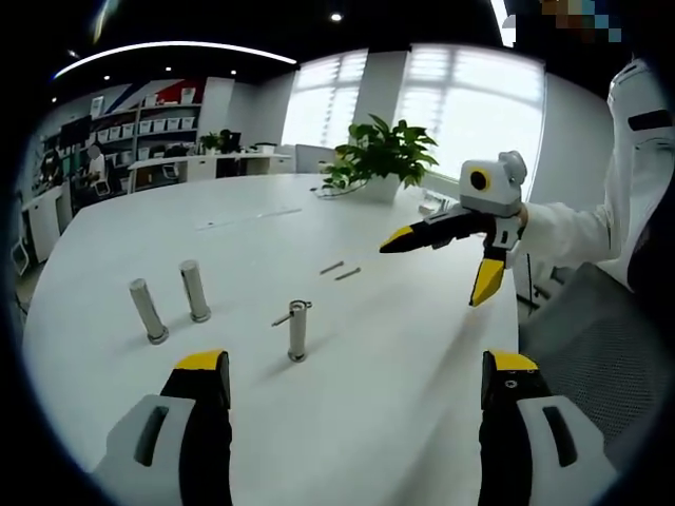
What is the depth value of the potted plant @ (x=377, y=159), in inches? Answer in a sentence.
The potted plant @ (x=377, y=159) sits about 31.4 inches away.

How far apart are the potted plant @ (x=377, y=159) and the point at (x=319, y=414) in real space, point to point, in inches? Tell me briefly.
roughly 32.8 inches

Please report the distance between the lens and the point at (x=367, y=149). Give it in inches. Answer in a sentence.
It's about 31.1 inches away.

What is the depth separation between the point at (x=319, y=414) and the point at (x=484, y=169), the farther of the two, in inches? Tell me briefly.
Around 2.4 inches deeper.

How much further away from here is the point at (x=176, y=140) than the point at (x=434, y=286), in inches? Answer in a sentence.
Depth difference is 104.4 inches.

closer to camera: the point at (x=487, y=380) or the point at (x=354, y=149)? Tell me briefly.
The point at (x=487, y=380).

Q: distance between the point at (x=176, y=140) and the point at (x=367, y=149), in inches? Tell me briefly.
About 183.8 inches apart.

